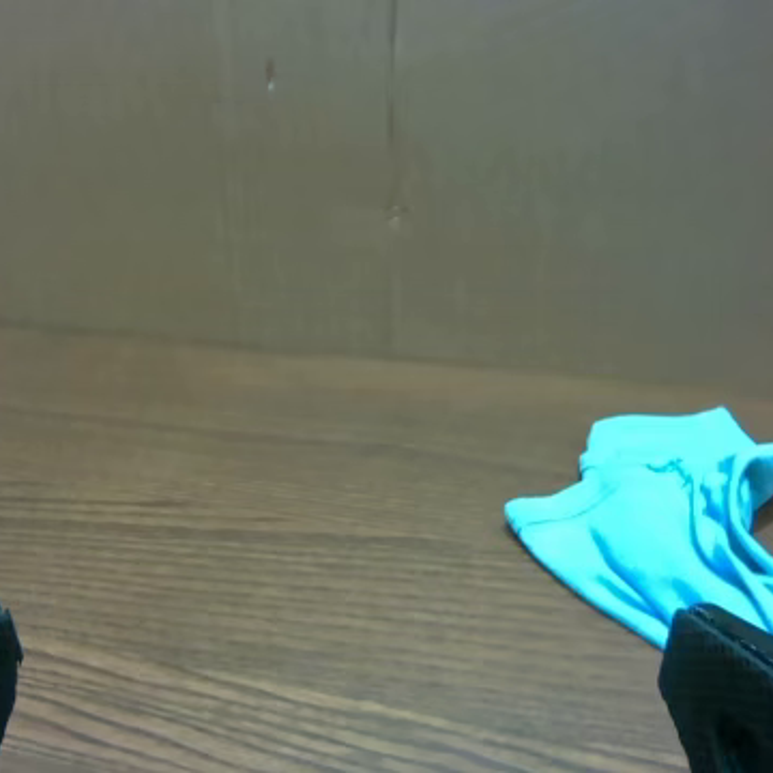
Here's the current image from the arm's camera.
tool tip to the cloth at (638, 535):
32 cm
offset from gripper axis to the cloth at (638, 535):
16 cm right and 16 cm down
